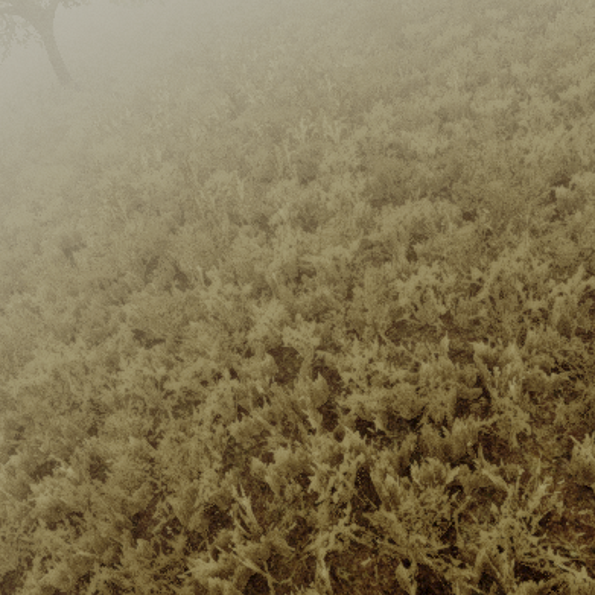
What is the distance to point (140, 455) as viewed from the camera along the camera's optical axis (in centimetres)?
445

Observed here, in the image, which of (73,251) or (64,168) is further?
(64,168)

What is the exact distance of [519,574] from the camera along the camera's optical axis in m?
3.32

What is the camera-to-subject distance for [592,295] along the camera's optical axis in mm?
4626

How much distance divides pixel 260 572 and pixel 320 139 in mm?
5787

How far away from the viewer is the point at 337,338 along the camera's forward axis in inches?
193

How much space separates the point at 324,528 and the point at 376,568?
0.40 m

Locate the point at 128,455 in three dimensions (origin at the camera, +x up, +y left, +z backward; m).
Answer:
(-1.42, 1.55, -4.38)

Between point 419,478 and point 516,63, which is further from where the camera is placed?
point 516,63

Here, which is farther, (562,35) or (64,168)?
(64,168)

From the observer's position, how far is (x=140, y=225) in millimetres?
7123

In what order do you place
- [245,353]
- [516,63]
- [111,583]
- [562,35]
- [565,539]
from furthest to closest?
[562,35], [516,63], [245,353], [111,583], [565,539]

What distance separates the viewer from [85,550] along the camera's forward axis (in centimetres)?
386

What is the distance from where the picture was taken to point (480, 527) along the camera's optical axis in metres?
3.48

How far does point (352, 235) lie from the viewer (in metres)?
5.31

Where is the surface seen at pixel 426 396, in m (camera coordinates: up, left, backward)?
(-0.73, -0.94, -3.89)

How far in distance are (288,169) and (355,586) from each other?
17.6 feet

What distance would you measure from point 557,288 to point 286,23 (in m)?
11.0

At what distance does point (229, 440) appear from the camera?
4.48 m

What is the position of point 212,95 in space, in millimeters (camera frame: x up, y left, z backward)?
(4612, 1963, -10568)

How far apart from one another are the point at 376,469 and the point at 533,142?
4.11 metres

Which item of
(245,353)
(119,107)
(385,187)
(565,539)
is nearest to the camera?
(565,539)

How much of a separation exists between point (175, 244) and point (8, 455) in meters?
3.04
